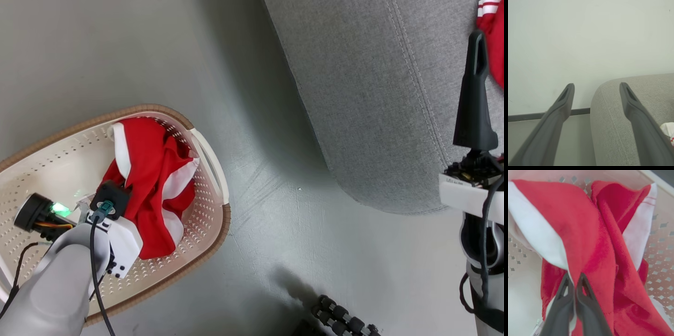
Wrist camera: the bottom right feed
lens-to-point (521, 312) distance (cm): 22.4
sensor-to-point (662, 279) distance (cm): 19.8
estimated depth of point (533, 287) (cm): 23.1
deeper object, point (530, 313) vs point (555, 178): point (530, 313)
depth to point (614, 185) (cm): 15.1
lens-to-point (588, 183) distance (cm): 16.4
